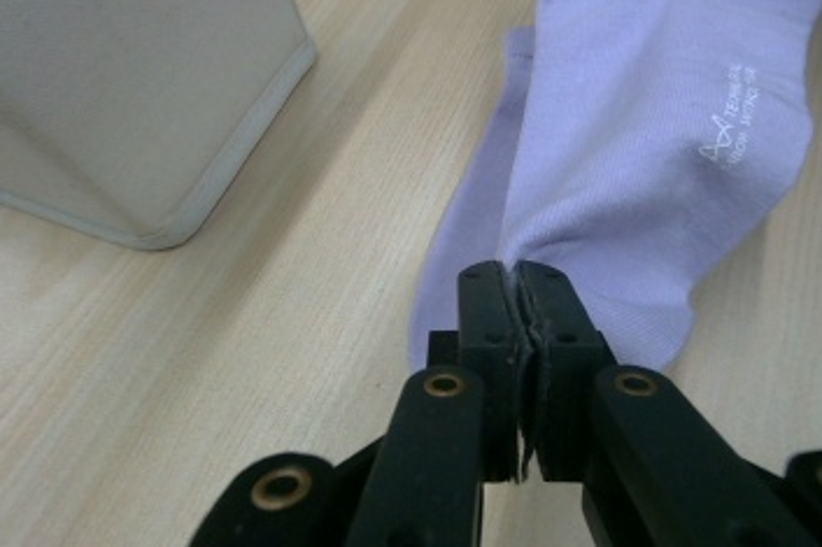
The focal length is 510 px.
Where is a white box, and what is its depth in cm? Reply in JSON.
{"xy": [136, 80], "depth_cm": 13.1}
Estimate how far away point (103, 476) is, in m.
0.14
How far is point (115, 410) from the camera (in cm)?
14.3
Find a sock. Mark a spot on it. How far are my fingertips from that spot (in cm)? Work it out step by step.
Where the fingertips would meet: pixel (511, 301), depth ≈ 11.4 cm
Sock: pixel (664, 133), depth ≈ 10.9 cm
Forward = object depth - fingertip depth = 10.9 - 11.4 = -0.5 cm
Right of the fingertips ≈ 3.3 cm
Down from the fingertips ≈ -3.7 cm
Total distance = √(forward² + right² + down²) = √((-0.5)² + 3.3² + (-3.7)²) = 5.0 cm
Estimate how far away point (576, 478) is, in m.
0.08
